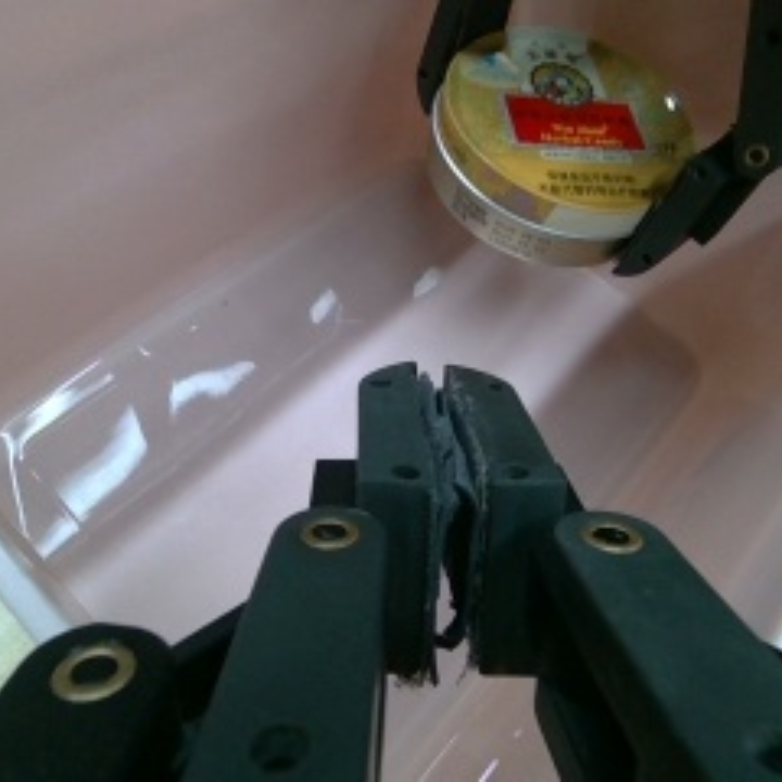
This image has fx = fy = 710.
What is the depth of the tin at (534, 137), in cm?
18.3
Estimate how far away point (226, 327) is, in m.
0.23
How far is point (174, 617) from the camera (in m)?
0.18
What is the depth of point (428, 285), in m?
0.26
